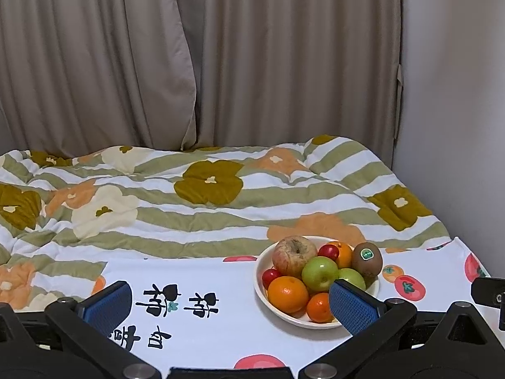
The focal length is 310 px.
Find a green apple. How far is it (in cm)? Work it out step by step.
Position in the image: (320, 272)
Endpoints: (308, 288), (330, 258)
Apparent size = √((330 − 308)² + (288 − 258)²) = 37 px
Actual size ≈ 5.1 cm
Distance = focal length × actual size / apparent size = 310 × 5.1 / 37 = 42.7 cm
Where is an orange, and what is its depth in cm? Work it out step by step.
Position in the image: (288, 292)
Endpoints: (278, 309), (298, 279)
Apparent size = √((298 − 278)² + (309 − 279)²) = 36 px
Actual size ≈ 5.1 cm
Distance = focal length × actual size / apparent size = 310 × 5.1 / 36 = 43.9 cm
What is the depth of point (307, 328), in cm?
41.0
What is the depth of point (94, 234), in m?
0.927
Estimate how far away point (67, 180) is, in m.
1.236
